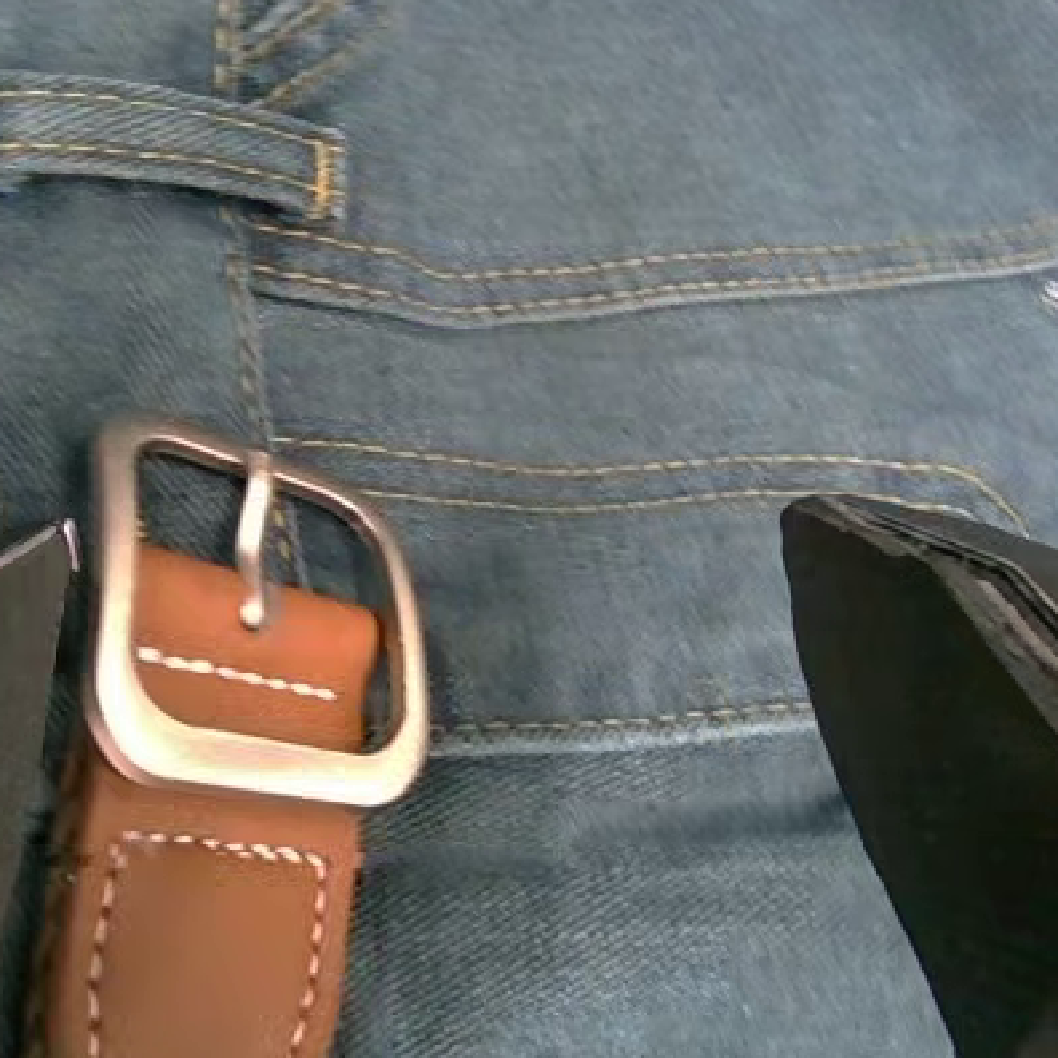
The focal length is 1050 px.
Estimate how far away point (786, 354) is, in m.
0.175
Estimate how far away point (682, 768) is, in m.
0.138
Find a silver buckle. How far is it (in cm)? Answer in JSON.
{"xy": [148, 741], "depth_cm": 9.7}
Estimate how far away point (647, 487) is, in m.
0.154
